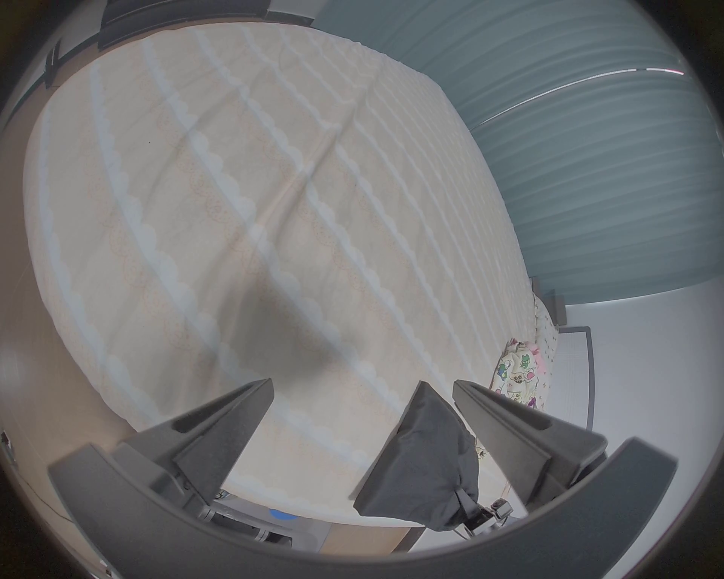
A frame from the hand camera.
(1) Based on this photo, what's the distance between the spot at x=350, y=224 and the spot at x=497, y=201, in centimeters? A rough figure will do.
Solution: Roughly 94 cm.
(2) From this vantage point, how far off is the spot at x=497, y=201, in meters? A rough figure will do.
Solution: 0.77 m.
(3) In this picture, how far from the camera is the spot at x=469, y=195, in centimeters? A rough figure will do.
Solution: The depth is 48 cm.
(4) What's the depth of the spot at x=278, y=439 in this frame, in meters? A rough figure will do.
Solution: It's about 0.13 m away.
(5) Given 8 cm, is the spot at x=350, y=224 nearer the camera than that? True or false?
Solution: False.
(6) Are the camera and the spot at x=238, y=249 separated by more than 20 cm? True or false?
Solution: False.
